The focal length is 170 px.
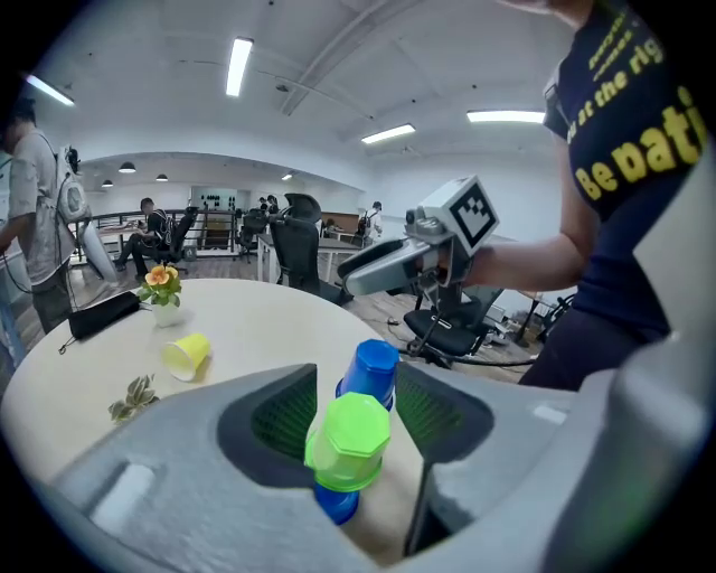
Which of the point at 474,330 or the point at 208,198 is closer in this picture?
the point at 474,330

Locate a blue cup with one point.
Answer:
(337,505)

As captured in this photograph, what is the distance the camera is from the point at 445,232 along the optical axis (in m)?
0.164

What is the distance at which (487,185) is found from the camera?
100.68 inches

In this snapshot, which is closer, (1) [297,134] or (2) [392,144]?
(1) [297,134]

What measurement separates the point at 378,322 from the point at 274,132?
4279mm

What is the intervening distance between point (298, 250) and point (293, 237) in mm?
80

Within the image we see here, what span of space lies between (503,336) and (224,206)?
6.270 metres

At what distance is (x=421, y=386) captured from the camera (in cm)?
6.9

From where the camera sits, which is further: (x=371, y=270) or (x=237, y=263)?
(x=237, y=263)

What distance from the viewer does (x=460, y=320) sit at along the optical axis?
1.276 metres

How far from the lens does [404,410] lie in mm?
83

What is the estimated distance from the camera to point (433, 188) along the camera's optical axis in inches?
132.52

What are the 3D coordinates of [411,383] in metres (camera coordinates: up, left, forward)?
(-0.053, -0.029, 0.078)

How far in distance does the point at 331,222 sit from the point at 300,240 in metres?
4.962

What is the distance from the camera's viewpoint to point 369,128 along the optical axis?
9.894 ft

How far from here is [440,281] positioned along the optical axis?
18.8 centimetres

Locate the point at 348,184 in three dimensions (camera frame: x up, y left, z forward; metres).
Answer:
(2.728, 0.219, 4.326)
